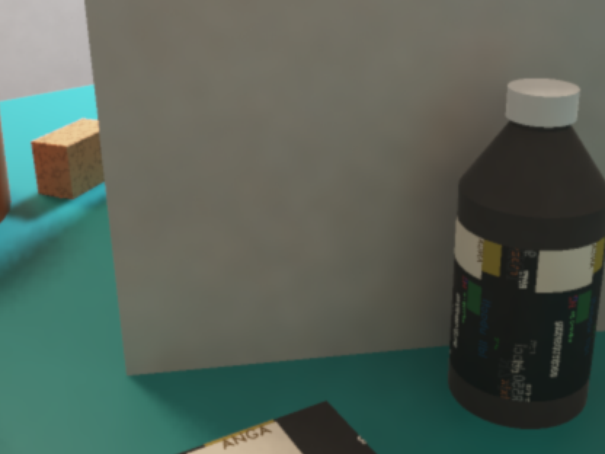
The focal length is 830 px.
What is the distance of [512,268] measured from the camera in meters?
0.35

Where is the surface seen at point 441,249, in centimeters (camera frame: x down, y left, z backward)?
(1.1, -7.0, -41.7)

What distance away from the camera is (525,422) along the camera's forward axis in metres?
0.38

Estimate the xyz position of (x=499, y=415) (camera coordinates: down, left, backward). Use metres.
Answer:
(0.086, -0.090, -0.378)

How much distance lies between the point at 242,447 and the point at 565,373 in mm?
147

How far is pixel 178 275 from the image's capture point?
0.41 metres

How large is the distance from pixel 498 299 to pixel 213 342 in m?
0.15

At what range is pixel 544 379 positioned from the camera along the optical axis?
1.200 ft

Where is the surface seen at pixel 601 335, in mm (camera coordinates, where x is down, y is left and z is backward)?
(59, -162, -446)

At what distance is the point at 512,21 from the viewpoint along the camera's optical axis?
37.2cm

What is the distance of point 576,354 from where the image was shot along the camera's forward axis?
366 millimetres

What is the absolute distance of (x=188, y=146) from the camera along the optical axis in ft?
1.24

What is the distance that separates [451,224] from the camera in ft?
1.35

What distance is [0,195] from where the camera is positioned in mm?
597

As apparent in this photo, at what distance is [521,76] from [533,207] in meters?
0.08
